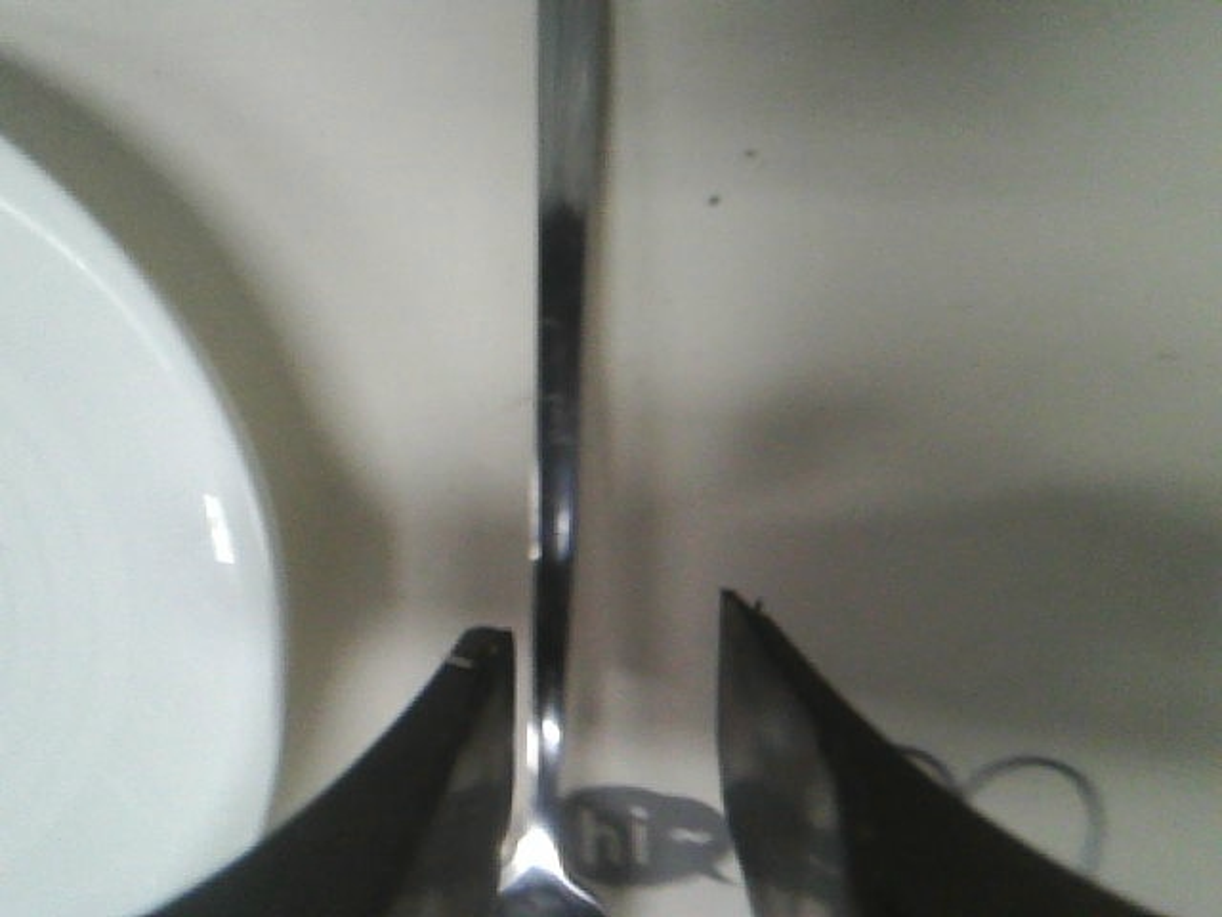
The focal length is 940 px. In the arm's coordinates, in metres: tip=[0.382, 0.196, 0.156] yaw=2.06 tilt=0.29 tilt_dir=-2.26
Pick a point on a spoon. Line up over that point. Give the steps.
Spoon: at (537, 887)
Going straight down, the gripper lands at: (652, 614)
Offset right in the picture ~ -0.021 m
Offset up in the picture ~ -0.048 m
Picture right, in the arm's axes = (cos(yaw), sin(yaw)) = (cos(2.06), sin(2.06)) = (-0.470, 0.883)
Picture up, in the arm's axes = (-sin(yaw), cos(yaw)) = (-0.883, -0.470)
Move = offset right * picture right + offset up * picture up = -0.021 * (-0.470, 0.883) + (-0.048) * (-0.883, -0.470) = (0.052, 0.004) m
New position = tip + move = (0.382, 0.196) + (0.052, 0.004) = (0.434, 0.200) m
Length of the move = sqrt(0.052**2 + 0.004**2) = 0.052 m
Already lined up (within 0.02 m)? 0.052 >= 0.02, so no
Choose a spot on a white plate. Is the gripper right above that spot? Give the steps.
White plate: at (138, 572)
Going straight down, the gripper lands at: (652, 614)
Offset right in the picture ~ -0.084 m
Offset up in the picture ~ 0.008 m
Picture right, in the arm's axes = (cos(yaw), sin(yaw)) = (cos(2.06), sin(2.06)) = (-0.470, 0.883)
Picture up, in the arm's axes = (-sin(yaw), cos(yaw)) = (-0.883, -0.470)
Move = offset right * picture right + offset up * picture up = -0.084 * (-0.470, 0.883) + 0.008 * (-0.883, -0.470) = (0.032, -0.078) m
New position = tip + move = (0.382, 0.196) + (0.032, -0.078) = (0.414, 0.118) m
Length of the move = sqrt(0.032**2 + (-0.078)**2) = 0.084 m
Lined up (within 0.02 m)? 0.084 >= 0.02, so no
